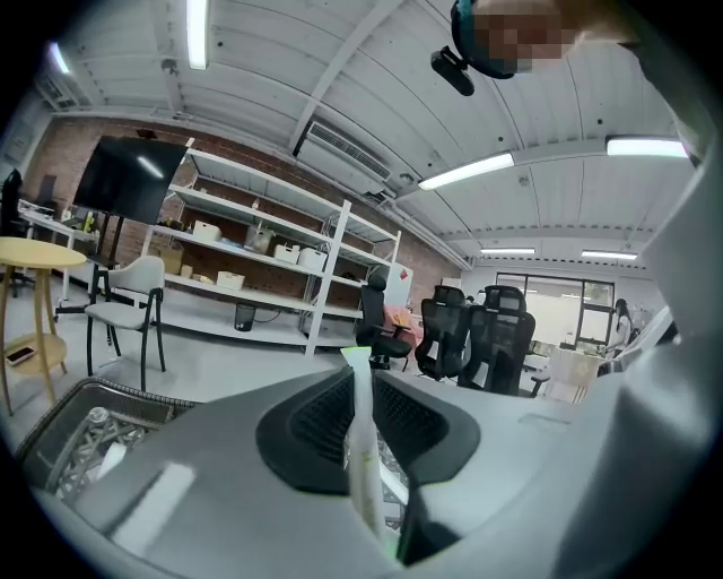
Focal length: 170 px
Operator: I want to know how far point column 224, row 233 is from the camera. Tell me briefly.
Robot: 1.82 m or so.
Operator: Say whether point column 437, row 245 sits closer to the lens than point column 372, row 150 does. Write 1 for yes and 0 for no.
Robot: 0
Operator: camera to point column 269, row 166 distance pls
Tell me briefly.
Robot: Roughly 2.04 m from the viewpoint.
Operator: distance camera point column 388, row 166
Answer in a sentence.
Robot: It's 2.39 m away.
Operator: Are the camera and point column 297, row 327 less than 1.4 m apart? Write 1 for yes and 0 for no.
Robot: 0
Operator: i need the depth for point column 275, row 198
Tell me briefly.
Robot: Looks like 2.07 m.
